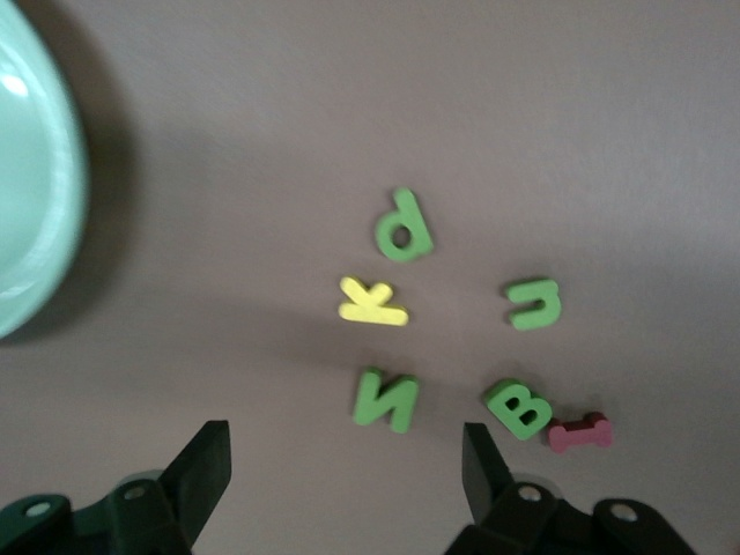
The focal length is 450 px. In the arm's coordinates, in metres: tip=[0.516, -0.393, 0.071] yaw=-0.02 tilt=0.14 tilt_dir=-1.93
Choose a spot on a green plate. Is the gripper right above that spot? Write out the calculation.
Green plate: pixel (42, 145)
Where the gripper would land: (361, 366)
Error right in the image ≈ -0.148 m
Error up in the image ≈ 0.117 m
Image right, in the arm's axes = (cos(yaw), sin(yaw)) = (cos(-0.02), sin(-0.02)) = (1.000, -0.020)
Image up, in the arm's axes = (-sin(yaw), cos(yaw)) = (0.020, 1.000)
Move = error right · image right + error up · image up = -0.148 · (1.000, -0.020) + 0.117 · (0.020, 1.000) = (-0.146, 0.120) m
New position = tip + move = (0.516, -0.393) + (-0.146, 0.120) = (0.370, -0.273) m
Distance to move = √((-0.146)² + 0.120²) = 0.189 m
Lined up (within 0.02 m)? 0.189 ≥ 0.02, so no
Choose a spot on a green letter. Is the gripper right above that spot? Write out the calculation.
Green letter: pixel (399, 396)
Where the gripper would land: (361, 366)
Error right in the image ≈ 0.020 m
Error up in the image ≈ -0.015 m
Image right, in the arm's axes = (cos(yaw), sin(yaw)) = (cos(-0.02), sin(-0.02)) = (1.000, -0.020)
Image up, in the arm's axes = (-sin(yaw), cos(yaw)) = (0.020, 1.000)
Move = error right · image right + error up · image up = 0.020 · (1.000, -0.020) + (-0.015) · (0.020, 1.000) = (0.020, -0.015) m
New position = tip + move = (0.516, -0.393) + (0.020, -0.015) = (0.536, -0.408) m
Distance to move = √(0.020² + (-0.015)²) = 0.025 m
Lined up (within 0.02 m)? 0.025 ≥ 0.02, so no
